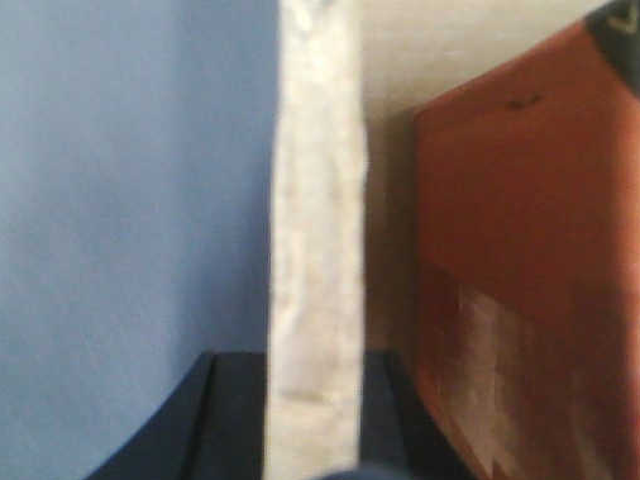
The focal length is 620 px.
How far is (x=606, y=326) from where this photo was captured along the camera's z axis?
9.3 centimetres

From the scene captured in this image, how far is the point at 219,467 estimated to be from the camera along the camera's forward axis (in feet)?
0.258

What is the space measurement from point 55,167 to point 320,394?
28.8cm

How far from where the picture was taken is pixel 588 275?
97 mm

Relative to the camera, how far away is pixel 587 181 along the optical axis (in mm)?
96

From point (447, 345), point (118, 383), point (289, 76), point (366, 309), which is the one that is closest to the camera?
point (289, 76)

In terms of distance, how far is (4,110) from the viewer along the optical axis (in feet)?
1.040

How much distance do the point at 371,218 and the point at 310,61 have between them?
0.177 m

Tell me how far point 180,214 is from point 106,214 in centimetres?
3.8

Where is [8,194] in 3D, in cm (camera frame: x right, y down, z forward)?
(-15.9, -2.3, 31.3)

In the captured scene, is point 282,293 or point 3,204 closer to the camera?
point 282,293

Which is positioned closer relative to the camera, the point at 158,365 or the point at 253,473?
the point at 253,473

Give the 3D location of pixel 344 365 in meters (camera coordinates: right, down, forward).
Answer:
(0.003, 0.014, 0.068)

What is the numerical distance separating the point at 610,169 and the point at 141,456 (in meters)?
0.074

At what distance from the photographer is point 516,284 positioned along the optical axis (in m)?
0.123

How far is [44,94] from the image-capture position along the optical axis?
319mm

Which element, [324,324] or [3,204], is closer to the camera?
[324,324]

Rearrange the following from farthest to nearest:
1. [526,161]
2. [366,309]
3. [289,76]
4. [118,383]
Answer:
[118,383] > [366,309] > [526,161] > [289,76]

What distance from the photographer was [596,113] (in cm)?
9.5

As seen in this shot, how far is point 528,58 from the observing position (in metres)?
0.116

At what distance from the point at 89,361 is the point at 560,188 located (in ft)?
0.857

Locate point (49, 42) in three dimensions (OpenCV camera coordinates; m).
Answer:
(-0.142, -0.104, 0.320)

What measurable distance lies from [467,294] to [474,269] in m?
0.010
